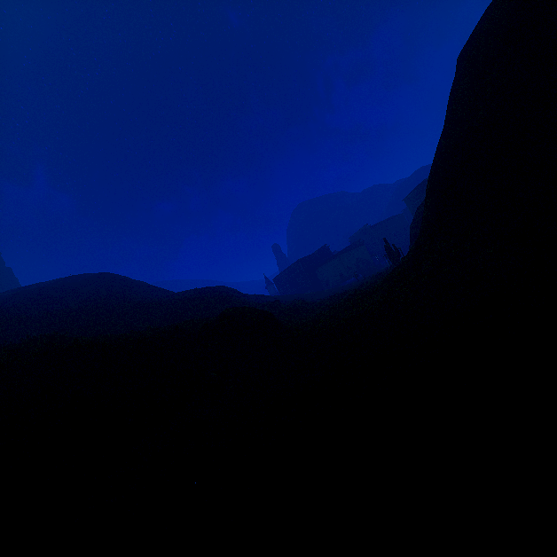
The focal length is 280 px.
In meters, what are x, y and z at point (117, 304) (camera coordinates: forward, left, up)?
(36.47, 20.48, -3.36)

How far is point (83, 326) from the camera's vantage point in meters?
28.3

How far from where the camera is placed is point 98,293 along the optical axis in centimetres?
4067

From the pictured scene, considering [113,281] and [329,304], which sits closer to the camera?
[329,304]

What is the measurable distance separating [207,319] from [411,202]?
52.6 meters

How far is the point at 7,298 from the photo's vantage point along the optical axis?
41.5 metres

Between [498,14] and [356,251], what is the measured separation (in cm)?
5683

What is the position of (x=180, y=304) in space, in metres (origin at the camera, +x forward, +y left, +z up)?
(36.83, 12.58, -3.40)

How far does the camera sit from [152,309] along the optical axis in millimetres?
35108

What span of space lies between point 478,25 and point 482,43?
303 cm

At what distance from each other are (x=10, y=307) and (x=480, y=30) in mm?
51205

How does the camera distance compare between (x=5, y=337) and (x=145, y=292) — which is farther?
(x=145, y=292)

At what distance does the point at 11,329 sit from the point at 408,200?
66.2m

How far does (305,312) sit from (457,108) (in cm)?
2087

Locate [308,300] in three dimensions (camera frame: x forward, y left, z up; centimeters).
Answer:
(4905, -527, -378)

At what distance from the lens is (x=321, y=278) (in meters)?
73.5

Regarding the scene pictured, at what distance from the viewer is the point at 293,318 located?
87.0ft

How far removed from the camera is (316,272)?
244 ft

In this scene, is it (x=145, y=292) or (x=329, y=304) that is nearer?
(x=329, y=304)

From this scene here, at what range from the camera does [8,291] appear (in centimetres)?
4873

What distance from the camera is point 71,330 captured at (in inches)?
1080
